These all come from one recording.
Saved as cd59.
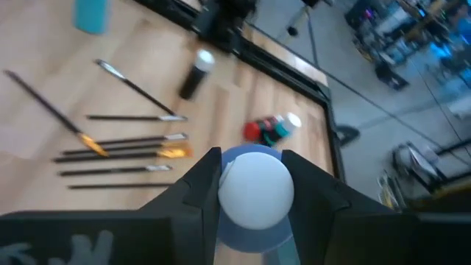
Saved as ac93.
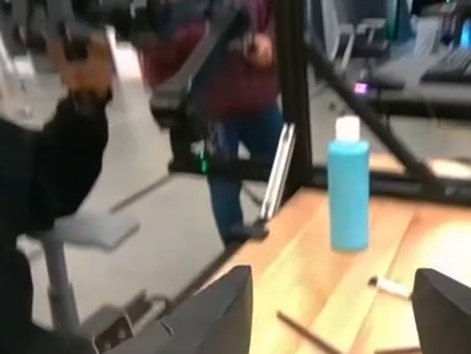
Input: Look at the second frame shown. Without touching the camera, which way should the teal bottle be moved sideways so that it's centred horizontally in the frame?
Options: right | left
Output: left
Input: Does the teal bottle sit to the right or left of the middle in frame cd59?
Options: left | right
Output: left
